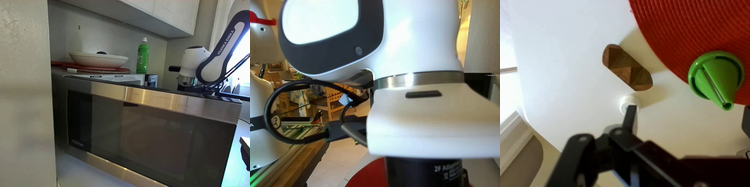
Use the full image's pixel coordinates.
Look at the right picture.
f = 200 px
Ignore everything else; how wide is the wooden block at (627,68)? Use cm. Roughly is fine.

3 centimeters

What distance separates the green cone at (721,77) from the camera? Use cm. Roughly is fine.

22 centimeters

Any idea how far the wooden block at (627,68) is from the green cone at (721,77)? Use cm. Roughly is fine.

11 centimeters

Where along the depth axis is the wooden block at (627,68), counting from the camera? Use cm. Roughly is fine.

24 centimeters

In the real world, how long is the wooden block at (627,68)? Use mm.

74 millimeters

